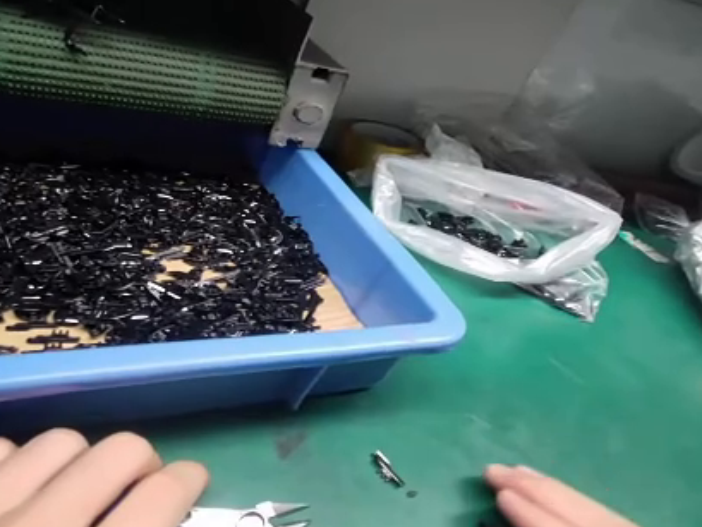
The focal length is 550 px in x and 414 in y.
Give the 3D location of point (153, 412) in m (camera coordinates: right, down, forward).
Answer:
(-0.087, 0.087, 0.251)

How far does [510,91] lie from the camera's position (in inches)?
24.13

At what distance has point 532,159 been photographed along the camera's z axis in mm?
601

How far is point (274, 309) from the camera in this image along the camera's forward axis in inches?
12.38

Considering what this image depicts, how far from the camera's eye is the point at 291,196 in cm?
41.8

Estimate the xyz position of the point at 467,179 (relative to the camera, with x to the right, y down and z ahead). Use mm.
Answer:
(98, -93, 453)

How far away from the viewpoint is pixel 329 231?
0.370 m

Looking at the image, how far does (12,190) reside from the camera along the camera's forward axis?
350 mm

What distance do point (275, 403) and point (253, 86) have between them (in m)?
0.258

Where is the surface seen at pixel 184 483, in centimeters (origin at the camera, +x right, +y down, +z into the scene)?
(-5.6, 9.7, 19.4)

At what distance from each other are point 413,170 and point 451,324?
0.246 m

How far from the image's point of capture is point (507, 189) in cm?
44.1

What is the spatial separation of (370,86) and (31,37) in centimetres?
33.5

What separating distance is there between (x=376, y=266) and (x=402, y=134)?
1.119 ft

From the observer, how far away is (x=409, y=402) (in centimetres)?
31.1

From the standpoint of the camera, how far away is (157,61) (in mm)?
319
